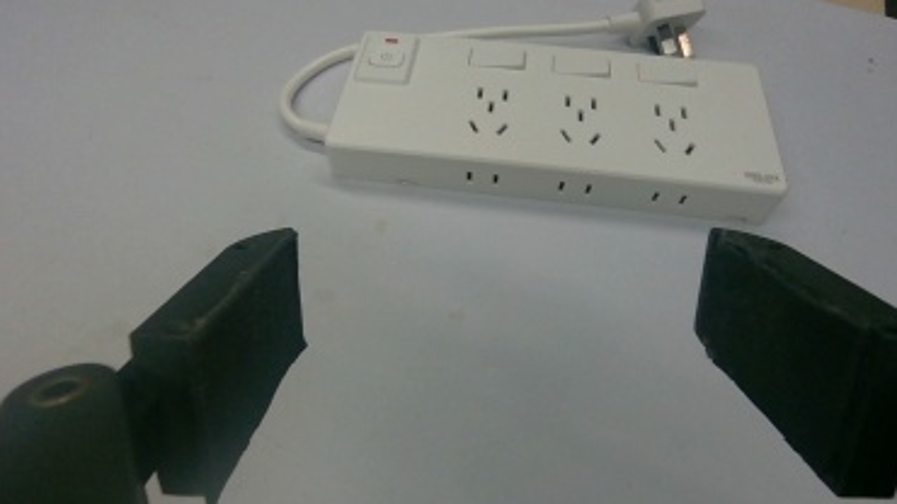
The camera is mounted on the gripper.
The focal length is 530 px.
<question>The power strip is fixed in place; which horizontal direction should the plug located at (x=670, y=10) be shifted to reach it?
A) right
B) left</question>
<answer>B</answer>
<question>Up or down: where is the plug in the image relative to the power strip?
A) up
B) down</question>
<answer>A</answer>
